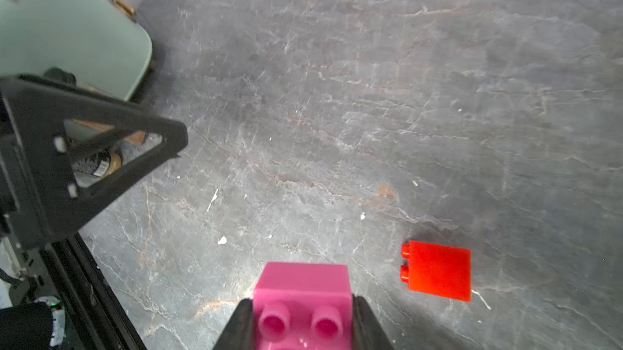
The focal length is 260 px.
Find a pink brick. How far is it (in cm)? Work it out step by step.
Location: (301, 298)
Edge pixels: (255, 327), (351, 329)
Apparent size = √((351 - 255)² + (329 - 327)²) = 96 px
Physical size ≈ 2.9 cm
Depth = focal length × physical size / apparent size = 260 × 2.9 / 96 = 7.9 cm
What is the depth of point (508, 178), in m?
0.20
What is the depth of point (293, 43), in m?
0.30
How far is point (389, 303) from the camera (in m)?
0.21
